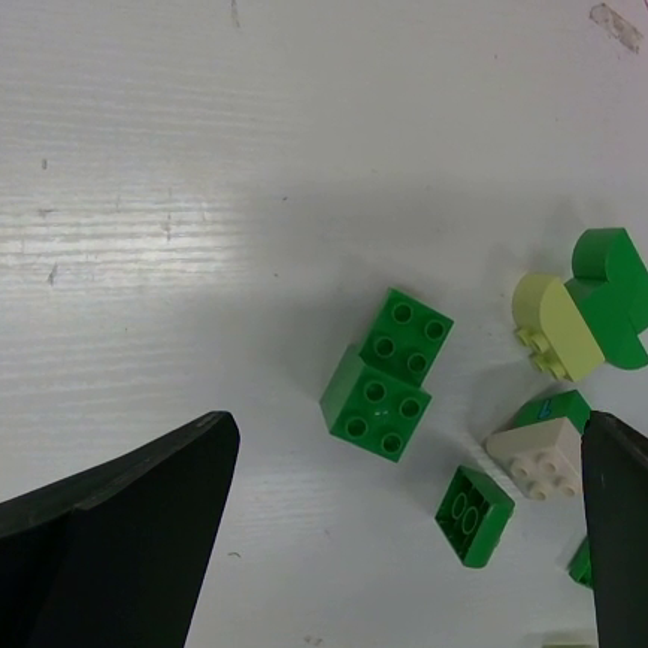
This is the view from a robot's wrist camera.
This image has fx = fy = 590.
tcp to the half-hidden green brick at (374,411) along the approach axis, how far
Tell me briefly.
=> About 2.0 inches.
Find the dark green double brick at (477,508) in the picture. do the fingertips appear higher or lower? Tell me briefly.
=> In the picture, the fingertips appear higher than the dark green double brick at (477,508).
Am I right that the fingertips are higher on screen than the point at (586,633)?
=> Yes.
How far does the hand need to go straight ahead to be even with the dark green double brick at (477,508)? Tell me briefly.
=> Roughly 1.6 inches.
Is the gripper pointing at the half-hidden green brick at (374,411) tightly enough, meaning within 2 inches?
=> no
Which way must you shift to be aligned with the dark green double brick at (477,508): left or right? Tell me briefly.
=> Should be right.
